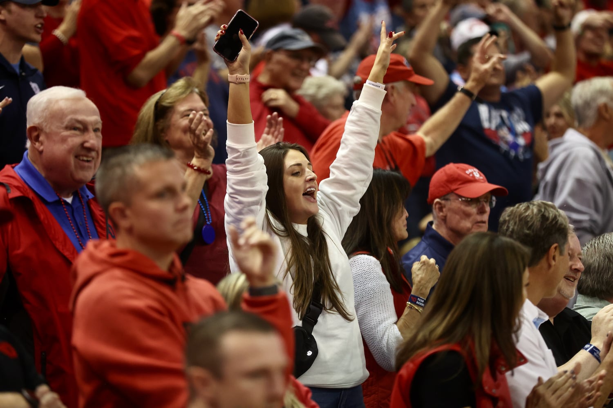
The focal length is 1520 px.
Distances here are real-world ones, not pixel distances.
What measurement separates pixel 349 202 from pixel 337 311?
807mm

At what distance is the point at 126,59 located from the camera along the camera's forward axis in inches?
351

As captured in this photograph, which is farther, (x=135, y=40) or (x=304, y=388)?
(x=135, y=40)

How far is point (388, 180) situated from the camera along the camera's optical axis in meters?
7.12

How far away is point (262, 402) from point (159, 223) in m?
0.72

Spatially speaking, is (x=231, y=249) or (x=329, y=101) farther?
(x=329, y=101)

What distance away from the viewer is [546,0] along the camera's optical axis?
730 inches

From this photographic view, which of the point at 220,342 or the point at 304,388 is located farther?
the point at 304,388

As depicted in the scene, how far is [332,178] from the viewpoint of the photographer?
655 centimetres

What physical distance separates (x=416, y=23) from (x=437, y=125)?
669 cm

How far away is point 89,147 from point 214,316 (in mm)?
2650

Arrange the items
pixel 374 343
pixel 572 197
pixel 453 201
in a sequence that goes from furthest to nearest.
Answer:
pixel 572 197 → pixel 453 201 → pixel 374 343

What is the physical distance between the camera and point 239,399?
11.2ft

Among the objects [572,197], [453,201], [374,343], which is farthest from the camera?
[572,197]

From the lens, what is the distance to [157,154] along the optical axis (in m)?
4.11

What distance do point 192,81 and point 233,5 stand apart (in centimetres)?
441

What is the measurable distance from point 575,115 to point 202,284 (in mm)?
8127

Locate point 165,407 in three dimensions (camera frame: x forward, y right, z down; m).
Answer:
(3.69, -0.34, 0.49)

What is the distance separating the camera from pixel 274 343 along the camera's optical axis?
11.6ft

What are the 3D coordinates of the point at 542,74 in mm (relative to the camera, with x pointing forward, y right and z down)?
(15094, 2346, -1292)

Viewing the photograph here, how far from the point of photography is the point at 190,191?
6.62 meters

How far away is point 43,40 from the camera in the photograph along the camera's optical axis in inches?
376

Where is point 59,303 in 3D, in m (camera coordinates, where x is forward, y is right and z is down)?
(5.54, -0.90, 0.36)
